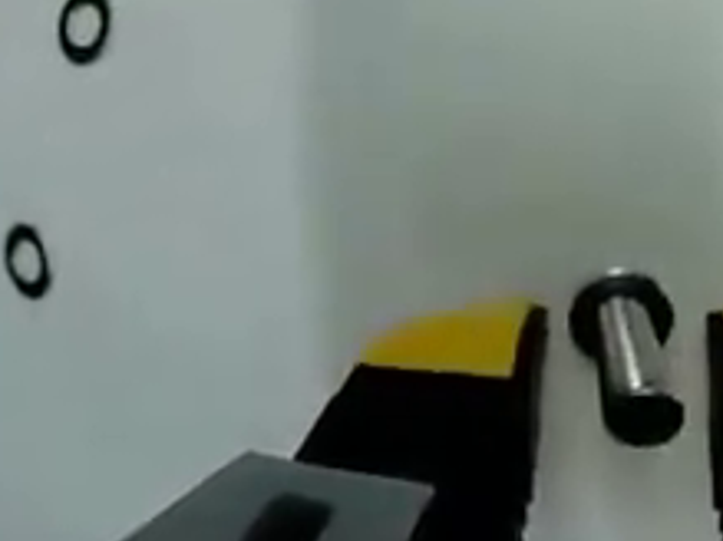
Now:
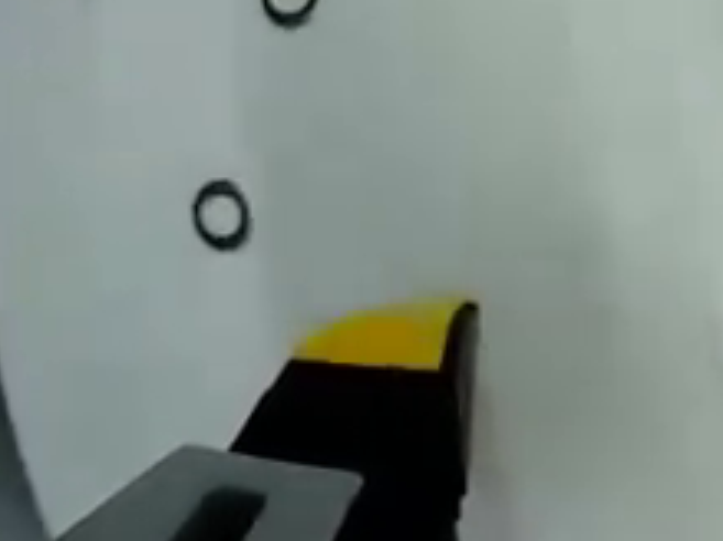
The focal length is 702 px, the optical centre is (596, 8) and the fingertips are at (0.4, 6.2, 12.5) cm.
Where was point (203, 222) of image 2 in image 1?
[14, 268]
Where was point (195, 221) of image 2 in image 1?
[8, 268]
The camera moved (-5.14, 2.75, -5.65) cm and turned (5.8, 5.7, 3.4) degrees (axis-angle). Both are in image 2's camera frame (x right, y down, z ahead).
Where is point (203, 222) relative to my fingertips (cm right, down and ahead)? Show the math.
In image 1: (14, 268)
Lens distortion: too large to triangulate
Depth ≈ 15.8 cm
Right of the camera ≈ -10.4 cm
Down from the camera ≈ 5.7 cm
From the fingertips = (right, down, depth) − fingertips = (-10.4, 5.7, 15.8) − (0.4, 6.2, 12.5) = (-10.8, -0.5, 3.3) cm
Between the fingers? no
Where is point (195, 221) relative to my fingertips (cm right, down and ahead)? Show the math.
In image 1: (8, 268)
Lens distortion: too large to triangulate
Depth ≈ 15.8 cm
Right of the camera ≈ -10.6 cm
Down from the camera ≈ 5.7 cm
From the fingertips = (right, down, depth) − fingertips = (-10.6, 5.7, 15.8) − (0.4, 6.2, 12.5) = (-11.0, -0.5, 3.3) cm
Between the fingers? no
